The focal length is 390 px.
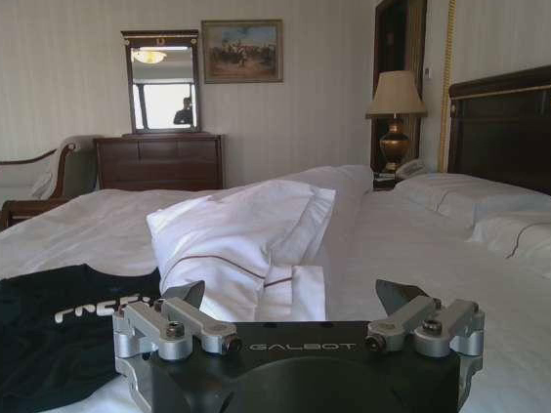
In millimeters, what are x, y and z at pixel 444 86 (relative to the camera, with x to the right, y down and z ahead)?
(1085, -774, 2468)

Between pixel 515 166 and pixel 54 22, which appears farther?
pixel 54 22

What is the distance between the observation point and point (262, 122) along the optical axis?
3930 millimetres

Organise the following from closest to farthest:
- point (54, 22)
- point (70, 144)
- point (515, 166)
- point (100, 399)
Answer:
1. point (100, 399)
2. point (515, 166)
3. point (70, 144)
4. point (54, 22)

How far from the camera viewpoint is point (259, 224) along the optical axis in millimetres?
671

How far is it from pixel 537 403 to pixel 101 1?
4288 millimetres

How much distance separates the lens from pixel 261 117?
154.22 inches

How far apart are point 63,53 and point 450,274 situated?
4020mm

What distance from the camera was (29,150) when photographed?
383.8 centimetres

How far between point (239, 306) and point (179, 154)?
125.17 inches

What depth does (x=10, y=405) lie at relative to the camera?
507 millimetres

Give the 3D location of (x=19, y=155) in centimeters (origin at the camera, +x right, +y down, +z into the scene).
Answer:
(-260.9, -51.7, 384.2)

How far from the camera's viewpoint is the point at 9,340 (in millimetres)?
625

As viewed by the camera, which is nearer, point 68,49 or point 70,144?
point 70,144

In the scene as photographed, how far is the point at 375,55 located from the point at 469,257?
3105mm

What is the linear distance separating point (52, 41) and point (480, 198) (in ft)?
13.01

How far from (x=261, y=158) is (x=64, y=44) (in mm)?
2205

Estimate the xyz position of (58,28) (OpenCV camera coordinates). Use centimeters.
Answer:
(-209.0, -171.1, 361.5)

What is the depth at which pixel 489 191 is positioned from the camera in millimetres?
1616

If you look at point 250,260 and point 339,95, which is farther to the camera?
point 339,95

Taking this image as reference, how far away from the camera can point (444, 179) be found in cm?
197.3

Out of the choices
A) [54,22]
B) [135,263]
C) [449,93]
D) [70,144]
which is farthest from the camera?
[54,22]

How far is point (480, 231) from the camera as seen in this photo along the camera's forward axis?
4.171 feet
